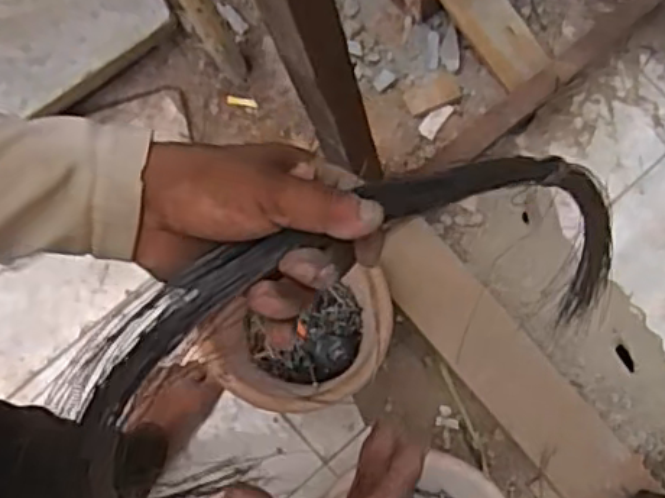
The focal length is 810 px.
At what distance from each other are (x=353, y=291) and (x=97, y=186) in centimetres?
74.6

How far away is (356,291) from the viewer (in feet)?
3.722

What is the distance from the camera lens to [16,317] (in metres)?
1.323

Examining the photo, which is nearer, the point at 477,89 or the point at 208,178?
the point at 208,178

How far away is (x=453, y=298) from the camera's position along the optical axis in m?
1.210

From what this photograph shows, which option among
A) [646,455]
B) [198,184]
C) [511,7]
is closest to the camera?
[198,184]

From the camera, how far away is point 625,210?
123.9cm

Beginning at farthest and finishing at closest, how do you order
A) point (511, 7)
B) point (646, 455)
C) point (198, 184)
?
1. point (511, 7)
2. point (646, 455)
3. point (198, 184)

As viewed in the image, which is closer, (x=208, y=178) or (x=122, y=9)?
(x=208, y=178)

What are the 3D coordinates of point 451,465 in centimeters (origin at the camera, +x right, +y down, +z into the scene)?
(15.7, 28.5, 105.0)

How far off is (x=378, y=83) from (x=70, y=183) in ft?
3.224

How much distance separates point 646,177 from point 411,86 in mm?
405

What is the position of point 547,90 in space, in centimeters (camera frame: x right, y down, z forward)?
(33.0, -24.3, 123.5)

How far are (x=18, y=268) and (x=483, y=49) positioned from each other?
2.645 ft

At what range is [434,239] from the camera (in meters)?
1.226

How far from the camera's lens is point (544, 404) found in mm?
1154

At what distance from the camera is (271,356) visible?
3.927 ft

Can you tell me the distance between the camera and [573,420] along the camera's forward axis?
113.9cm

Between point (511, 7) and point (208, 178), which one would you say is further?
point (511, 7)

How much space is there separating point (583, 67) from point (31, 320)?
36.34 inches

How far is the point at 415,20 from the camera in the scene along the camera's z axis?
1.355m

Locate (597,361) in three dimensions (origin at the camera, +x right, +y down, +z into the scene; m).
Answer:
(0.403, 0.170, 1.192)

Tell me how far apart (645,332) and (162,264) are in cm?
95.5
